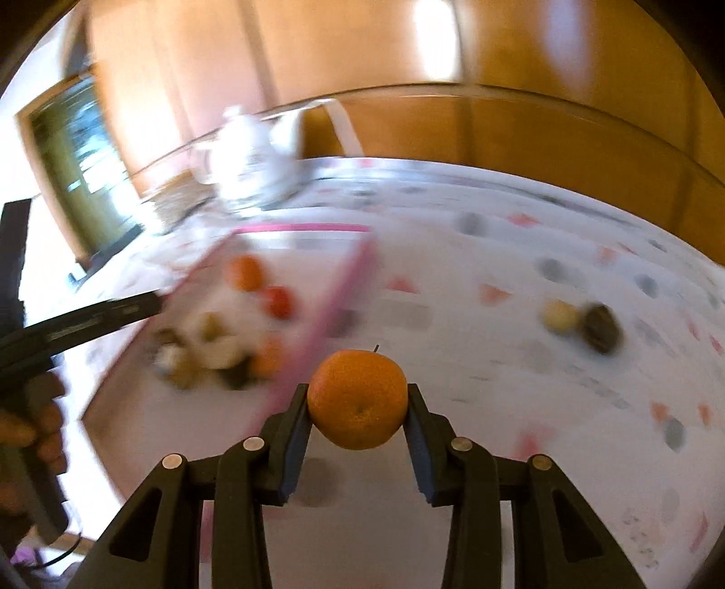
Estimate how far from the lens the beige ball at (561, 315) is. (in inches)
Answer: 6.8
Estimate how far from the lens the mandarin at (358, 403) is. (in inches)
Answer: 3.8
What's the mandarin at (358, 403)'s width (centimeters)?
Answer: 3.8
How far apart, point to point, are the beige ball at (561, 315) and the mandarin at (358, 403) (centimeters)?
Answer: 17.7
